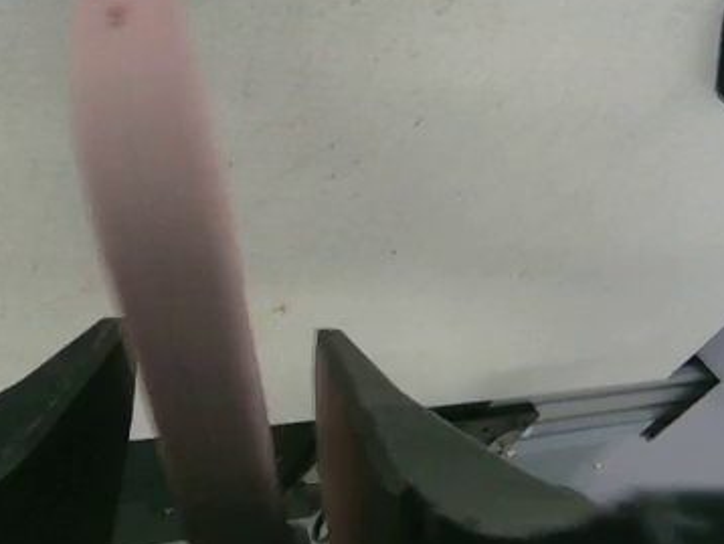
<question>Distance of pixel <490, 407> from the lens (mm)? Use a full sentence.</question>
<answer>From the viewpoint of this photo, pixel <490, 407> is 591 millimeters away.</answer>
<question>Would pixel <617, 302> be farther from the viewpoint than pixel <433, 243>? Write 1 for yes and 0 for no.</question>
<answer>1</answer>
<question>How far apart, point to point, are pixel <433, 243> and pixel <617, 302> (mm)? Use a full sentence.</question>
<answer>The 3D distance between pixel <433, 243> and pixel <617, 302> comes to 195 millimeters.</answer>
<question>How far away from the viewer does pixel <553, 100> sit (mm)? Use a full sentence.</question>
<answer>Looking through the camera, pixel <553, 100> is about 357 millimeters away.</answer>
